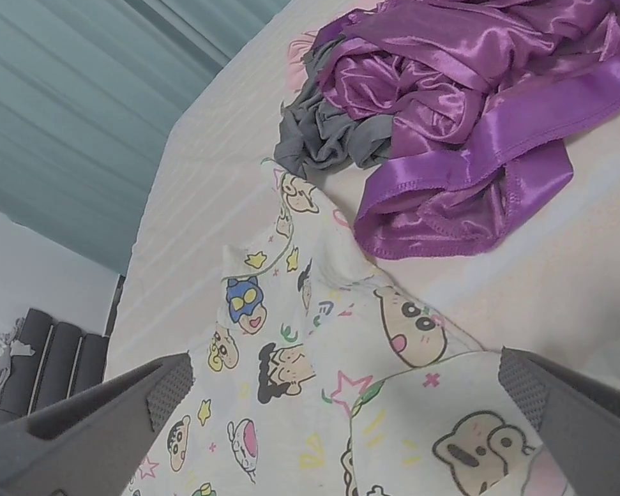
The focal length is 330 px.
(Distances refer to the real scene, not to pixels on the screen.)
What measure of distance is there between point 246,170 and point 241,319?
23.8 cm

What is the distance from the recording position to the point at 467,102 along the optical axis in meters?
0.167

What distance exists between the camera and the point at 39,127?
135.7 cm

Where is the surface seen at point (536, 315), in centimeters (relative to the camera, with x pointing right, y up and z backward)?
(10.7, -3.6, -13.8)

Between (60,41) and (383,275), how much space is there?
1726 mm

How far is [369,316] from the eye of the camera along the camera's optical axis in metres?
0.173

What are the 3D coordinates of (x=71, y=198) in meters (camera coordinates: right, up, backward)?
(-1.399, 0.244, -1.688)

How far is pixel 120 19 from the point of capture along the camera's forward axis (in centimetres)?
108.5

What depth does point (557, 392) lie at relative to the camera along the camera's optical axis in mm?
62

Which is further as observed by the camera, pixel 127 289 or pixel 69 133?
pixel 69 133

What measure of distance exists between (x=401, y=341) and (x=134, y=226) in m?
2.106

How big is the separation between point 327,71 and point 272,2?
1.234m

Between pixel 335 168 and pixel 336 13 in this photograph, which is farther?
pixel 336 13

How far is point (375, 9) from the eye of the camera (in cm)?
28.4

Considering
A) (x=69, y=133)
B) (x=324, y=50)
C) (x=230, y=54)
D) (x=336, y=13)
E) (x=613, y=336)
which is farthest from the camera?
(x=69, y=133)

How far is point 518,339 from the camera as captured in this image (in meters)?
0.140

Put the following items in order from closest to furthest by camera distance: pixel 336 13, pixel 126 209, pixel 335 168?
pixel 335 168
pixel 336 13
pixel 126 209

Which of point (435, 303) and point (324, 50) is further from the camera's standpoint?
point (324, 50)

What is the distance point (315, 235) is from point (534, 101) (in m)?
0.175

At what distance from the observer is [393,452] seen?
0.453 feet

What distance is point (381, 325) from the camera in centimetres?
16.9

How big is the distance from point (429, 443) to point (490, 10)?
0.825 ft

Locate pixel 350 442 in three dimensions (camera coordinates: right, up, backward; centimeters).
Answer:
(2.1, -11.1, -17.7)
